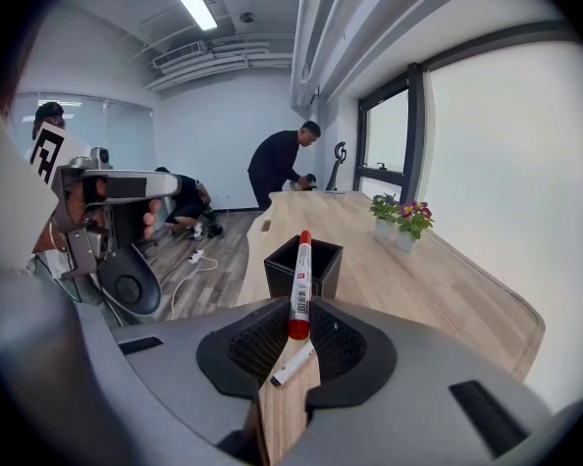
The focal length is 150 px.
distance from the black square pen holder at x=327, y=273 to pixel x=303, y=107?
about 3010 mm
distance from pixel x=369, y=243 to pixel x=254, y=265?
about 352 mm
distance from pixel x=344, y=166 to pixel x=303, y=152?
about 1180 mm
distance from pixel x=428, y=175 to pixel x=377, y=101?
about 936 mm
I'd like the distance from the camera to the black square pen holder at x=327, y=273.
about 173 mm
How far does the camera sit from pixel x=303, y=107?
about 2132 mm
